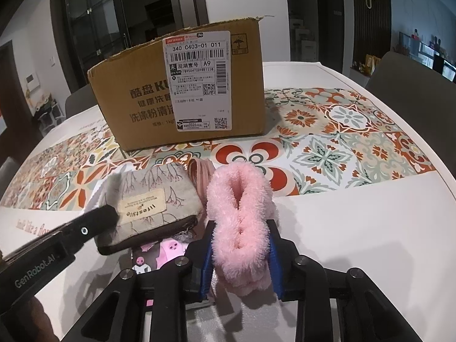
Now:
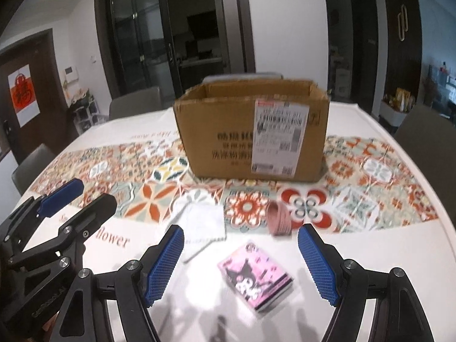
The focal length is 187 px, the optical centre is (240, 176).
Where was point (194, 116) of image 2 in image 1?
[105, 78]
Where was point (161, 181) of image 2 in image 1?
[93, 164]
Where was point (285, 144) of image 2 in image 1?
[208, 87]
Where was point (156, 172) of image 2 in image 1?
[91, 156]
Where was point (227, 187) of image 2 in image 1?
[154, 156]
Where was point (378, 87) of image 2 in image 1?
[346, 55]
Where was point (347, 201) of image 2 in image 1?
[309, 152]
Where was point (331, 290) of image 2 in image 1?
on the gripper
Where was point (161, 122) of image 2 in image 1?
hidden
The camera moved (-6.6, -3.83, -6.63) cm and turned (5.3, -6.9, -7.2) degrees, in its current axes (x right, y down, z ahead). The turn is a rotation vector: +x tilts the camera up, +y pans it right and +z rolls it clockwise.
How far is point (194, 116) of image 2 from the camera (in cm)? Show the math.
Match in image 1: (105, 78)
Lens distortion: too large to triangulate
Depth by eye ≈ 26.4 cm
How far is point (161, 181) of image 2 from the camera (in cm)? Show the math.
Match in image 1: (93, 164)
Lens distortion: too large to triangulate
Depth by eye ≈ 36.0 cm
